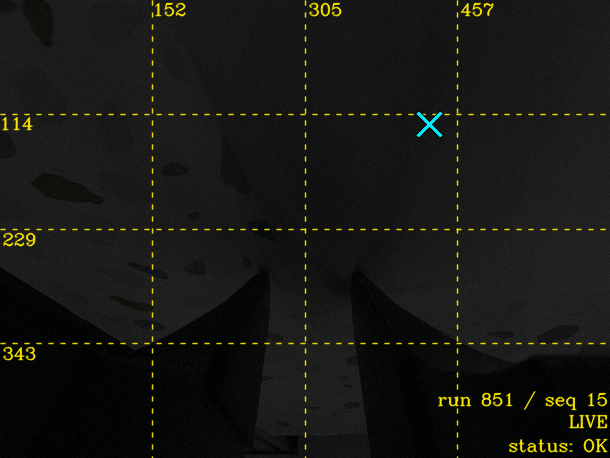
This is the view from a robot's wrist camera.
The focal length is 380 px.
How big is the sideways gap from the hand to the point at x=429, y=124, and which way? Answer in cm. 3.1 centimeters right
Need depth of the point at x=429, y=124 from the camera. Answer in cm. 9.4 centimeters
